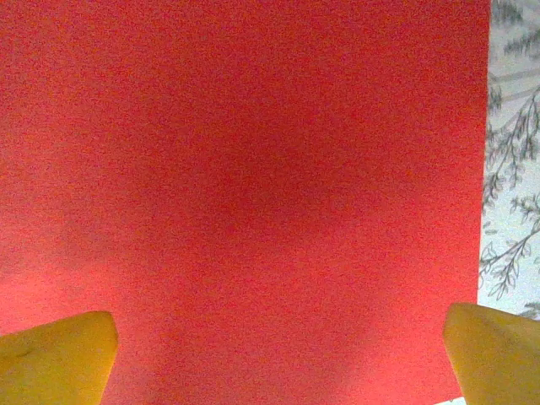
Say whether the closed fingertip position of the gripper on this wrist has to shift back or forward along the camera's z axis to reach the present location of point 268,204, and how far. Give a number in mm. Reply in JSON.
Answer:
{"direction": "forward", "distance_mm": 30}

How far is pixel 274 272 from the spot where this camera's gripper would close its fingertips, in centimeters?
3.8

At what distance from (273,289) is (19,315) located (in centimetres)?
9.3

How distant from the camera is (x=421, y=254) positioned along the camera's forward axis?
0.460 ft

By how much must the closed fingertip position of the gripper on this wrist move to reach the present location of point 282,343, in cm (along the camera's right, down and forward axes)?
(0.2, 2.6, 4.7)

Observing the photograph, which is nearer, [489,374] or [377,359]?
[489,374]

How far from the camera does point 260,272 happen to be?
0.428 feet

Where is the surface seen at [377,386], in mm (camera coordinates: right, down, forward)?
(49, 86, 153)

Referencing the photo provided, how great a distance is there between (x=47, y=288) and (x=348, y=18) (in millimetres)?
143

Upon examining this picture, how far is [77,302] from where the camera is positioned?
0.12 m

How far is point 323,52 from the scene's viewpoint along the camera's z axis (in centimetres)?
11.4

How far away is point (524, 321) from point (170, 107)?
0.381 feet

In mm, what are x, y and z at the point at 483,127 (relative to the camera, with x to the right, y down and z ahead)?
(85, -30, 131)

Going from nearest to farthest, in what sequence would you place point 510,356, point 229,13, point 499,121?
point 510,356, point 229,13, point 499,121

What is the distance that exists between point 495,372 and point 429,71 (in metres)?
0.10

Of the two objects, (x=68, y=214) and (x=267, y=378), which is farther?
(x=267, y=378)

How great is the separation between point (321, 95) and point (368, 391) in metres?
0.13

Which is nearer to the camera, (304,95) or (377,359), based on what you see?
(304,95)

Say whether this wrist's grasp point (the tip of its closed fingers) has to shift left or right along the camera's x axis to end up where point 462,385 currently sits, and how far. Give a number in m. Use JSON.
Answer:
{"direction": "right", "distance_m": 0.048}

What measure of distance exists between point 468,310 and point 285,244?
0.213 feet

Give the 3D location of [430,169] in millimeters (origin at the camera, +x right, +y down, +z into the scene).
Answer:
(63, -14, 132)

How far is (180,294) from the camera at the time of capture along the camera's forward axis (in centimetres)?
12.9

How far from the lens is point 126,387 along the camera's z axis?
0.455ft

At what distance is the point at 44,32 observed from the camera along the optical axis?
99mm

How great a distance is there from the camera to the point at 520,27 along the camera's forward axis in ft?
0.41

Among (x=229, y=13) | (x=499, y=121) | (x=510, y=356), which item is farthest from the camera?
(x=499, y=121)

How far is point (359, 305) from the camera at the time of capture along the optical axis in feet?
0.46
